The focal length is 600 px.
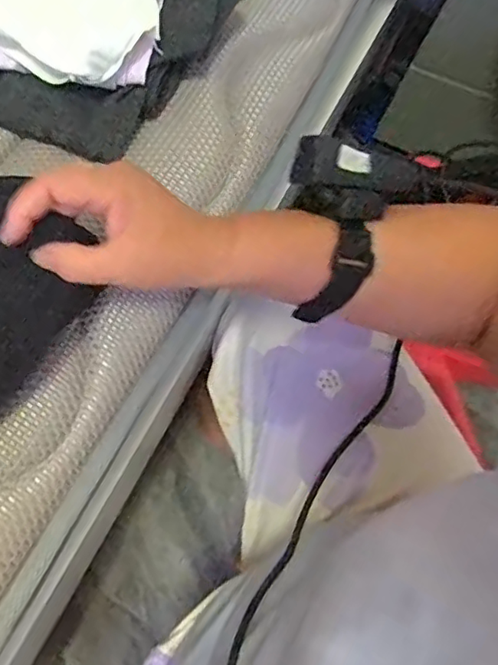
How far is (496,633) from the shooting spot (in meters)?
0.244

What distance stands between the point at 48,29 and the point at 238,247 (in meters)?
0.218

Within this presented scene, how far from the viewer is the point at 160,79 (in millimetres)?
440

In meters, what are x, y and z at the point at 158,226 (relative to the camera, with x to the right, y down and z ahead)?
(-0.050, -0.057, 0.313)

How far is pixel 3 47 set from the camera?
405mm

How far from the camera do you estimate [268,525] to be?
1.745 feet

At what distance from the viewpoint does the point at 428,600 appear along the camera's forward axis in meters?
0.272

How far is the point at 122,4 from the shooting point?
1.308 ft

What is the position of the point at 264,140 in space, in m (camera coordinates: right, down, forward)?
(0.010, -0.162, 0.499)

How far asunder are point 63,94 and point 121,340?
0.635 ft

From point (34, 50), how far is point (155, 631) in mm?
705

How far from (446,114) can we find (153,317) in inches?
26.00

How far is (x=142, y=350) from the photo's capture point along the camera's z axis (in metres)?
0.403

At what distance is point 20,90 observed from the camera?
0.420 m

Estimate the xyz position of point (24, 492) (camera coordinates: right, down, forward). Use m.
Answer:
(-0.135, 0.094, 0.347)

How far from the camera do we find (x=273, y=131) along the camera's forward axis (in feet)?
1.658

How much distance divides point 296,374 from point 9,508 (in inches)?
9.65

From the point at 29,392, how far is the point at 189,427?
528 mm
